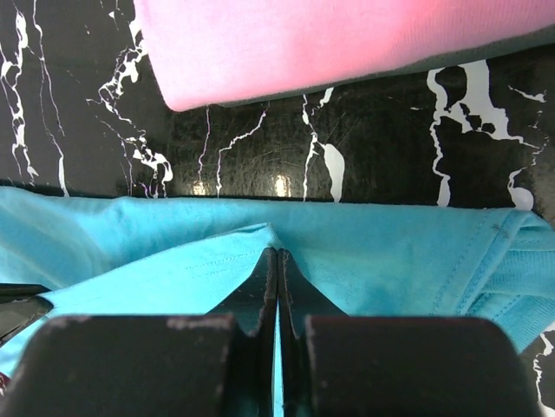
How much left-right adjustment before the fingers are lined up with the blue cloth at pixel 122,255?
Left by 0.099 m
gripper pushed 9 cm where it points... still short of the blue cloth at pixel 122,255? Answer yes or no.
No
